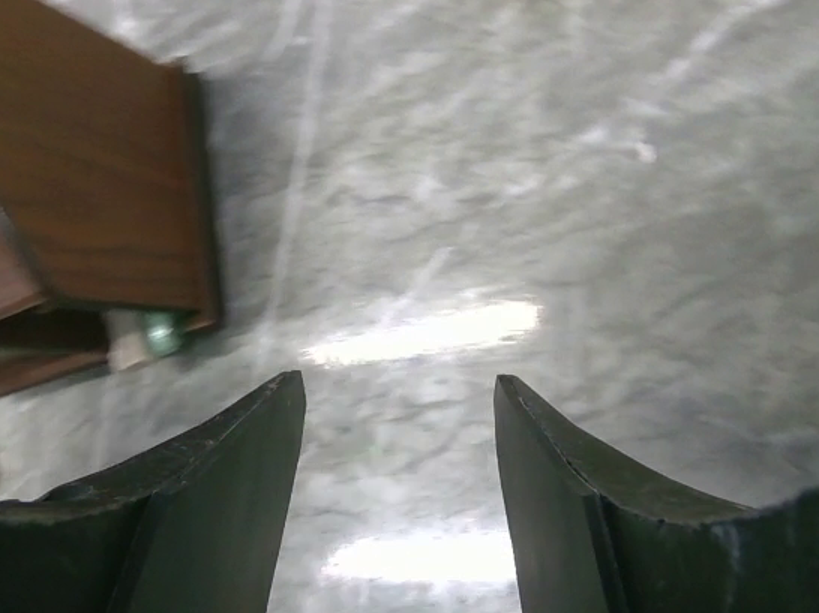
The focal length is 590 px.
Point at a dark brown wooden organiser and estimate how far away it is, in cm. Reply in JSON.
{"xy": [77, 137], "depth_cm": 23.8}
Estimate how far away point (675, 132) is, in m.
0.21
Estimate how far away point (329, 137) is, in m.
0.28
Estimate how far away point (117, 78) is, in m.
0.27
